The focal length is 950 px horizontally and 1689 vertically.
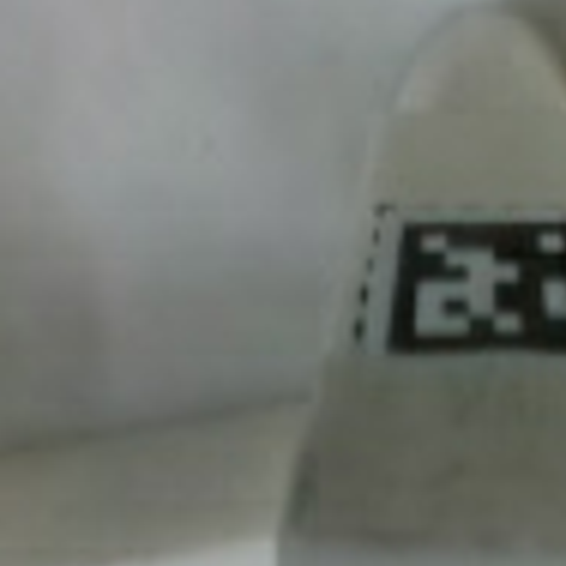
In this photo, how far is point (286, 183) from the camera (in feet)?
0.53

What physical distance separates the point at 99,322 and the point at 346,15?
0.178 ft

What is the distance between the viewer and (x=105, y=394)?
177 millimetres

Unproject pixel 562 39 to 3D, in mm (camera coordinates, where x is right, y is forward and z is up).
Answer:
(45, 149, 22)

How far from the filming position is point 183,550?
0.505 feet

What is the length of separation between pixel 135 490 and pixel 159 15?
4.5 centimetres

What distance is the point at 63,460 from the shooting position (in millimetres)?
177

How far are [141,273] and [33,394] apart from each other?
2.5 centimetres

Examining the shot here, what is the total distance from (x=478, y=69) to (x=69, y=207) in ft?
0.24

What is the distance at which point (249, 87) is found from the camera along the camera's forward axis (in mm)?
160

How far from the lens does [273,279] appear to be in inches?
6.58

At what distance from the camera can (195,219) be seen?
167mm

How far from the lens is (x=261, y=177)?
163mm

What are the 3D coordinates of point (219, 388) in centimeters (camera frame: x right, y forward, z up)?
(-1.1, 17.4, -1.1)

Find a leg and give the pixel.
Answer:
(490,526)
